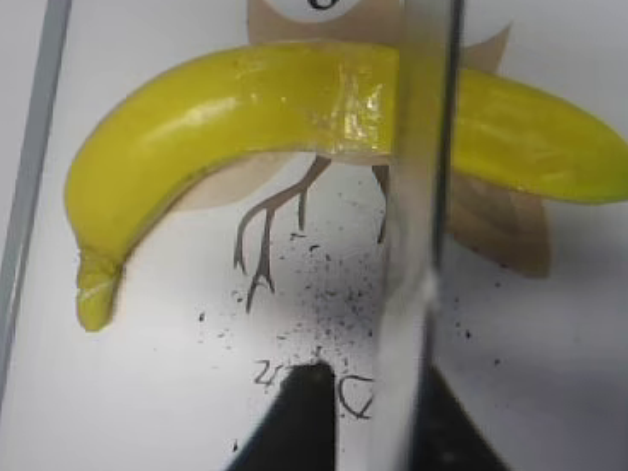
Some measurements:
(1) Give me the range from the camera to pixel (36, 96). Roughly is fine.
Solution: 284 millimeters
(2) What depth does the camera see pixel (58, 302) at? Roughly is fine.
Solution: 283 millimeters
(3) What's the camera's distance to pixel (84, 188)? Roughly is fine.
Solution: 255 millimeters
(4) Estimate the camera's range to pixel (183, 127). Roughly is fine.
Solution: 247 millimeters
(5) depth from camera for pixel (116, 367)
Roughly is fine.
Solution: 283 millimeters
